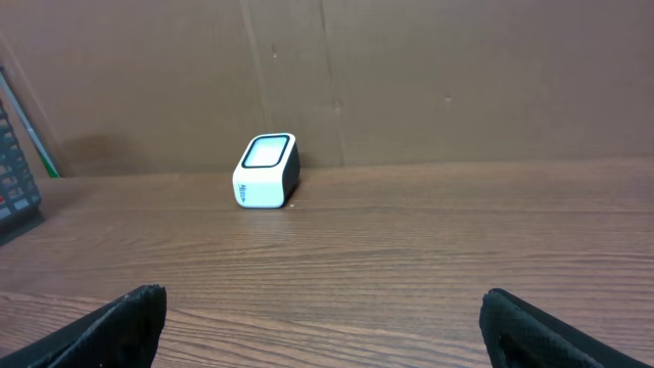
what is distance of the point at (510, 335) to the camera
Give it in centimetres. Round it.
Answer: 8 cm
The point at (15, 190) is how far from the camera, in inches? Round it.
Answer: 23 in
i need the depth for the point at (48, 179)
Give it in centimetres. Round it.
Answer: 88 cm
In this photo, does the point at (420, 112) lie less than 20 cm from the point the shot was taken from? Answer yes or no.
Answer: no
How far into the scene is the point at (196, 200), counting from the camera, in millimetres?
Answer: 614 mm
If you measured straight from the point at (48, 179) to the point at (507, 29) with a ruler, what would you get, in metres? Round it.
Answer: 1.11 m
